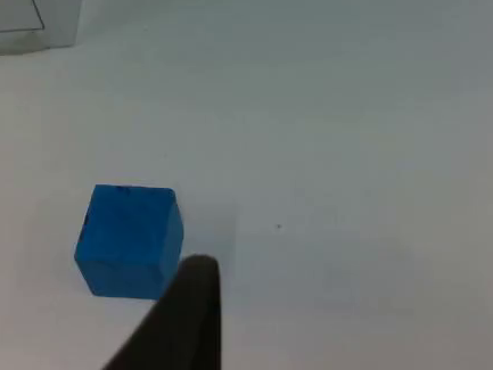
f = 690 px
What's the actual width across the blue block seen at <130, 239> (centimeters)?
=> I'd say 6.3 cm.
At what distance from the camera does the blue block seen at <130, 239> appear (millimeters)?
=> Depth: 397 mm.
